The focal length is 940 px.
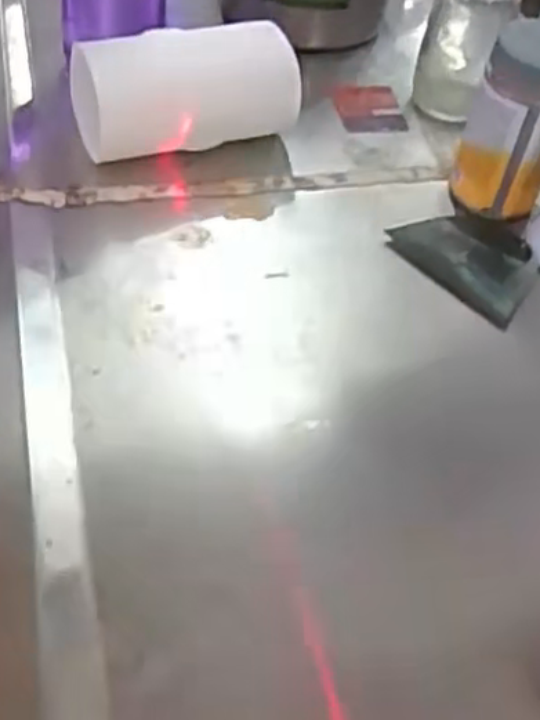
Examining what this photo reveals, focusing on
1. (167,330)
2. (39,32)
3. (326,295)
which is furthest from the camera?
(39,32)

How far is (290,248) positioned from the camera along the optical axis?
528mm

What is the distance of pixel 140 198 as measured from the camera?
548 millimetres

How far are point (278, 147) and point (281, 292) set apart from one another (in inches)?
5.01

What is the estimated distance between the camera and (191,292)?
1.625 feet

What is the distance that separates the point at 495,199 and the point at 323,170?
0.102m

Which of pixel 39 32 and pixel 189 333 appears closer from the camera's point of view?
pixel 189 333

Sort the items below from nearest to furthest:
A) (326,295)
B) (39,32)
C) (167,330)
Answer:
(167,330) → (326,295) → (39,32)

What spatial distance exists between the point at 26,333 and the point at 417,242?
22.2cm

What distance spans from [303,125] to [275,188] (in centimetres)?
7.4

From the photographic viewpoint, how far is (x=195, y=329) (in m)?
0.474

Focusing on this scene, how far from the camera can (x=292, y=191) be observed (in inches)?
22.32

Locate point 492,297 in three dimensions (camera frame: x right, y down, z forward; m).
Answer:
(0.117, -0.034, 0.515)

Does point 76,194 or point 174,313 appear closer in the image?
point 174,313

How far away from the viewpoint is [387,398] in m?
0.531

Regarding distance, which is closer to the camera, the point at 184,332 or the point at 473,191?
the point at 184,332

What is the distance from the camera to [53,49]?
3.527 ft

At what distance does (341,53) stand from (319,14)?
0.038m

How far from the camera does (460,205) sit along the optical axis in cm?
57.5

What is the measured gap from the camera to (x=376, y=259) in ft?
1.769

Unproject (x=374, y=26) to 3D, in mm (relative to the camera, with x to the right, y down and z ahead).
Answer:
(78, -242, 673)

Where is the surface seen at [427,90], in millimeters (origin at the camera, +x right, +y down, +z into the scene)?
(110, -187, 649)

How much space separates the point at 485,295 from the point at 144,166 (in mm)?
215
